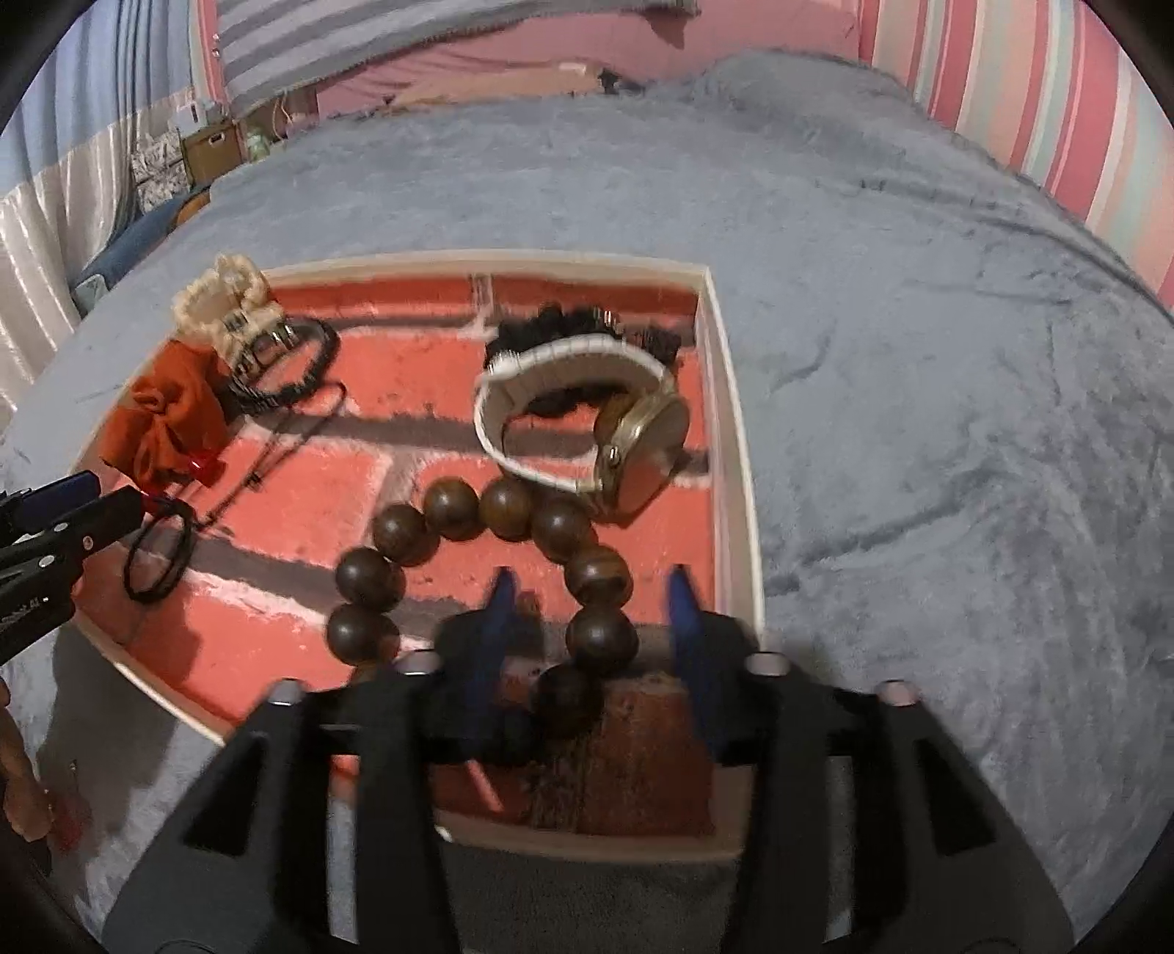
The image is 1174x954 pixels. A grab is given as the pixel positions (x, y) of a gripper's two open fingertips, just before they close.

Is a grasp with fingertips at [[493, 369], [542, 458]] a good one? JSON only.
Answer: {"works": true}

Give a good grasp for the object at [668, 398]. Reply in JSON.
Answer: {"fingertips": [[425, 471], [649, 541]]}

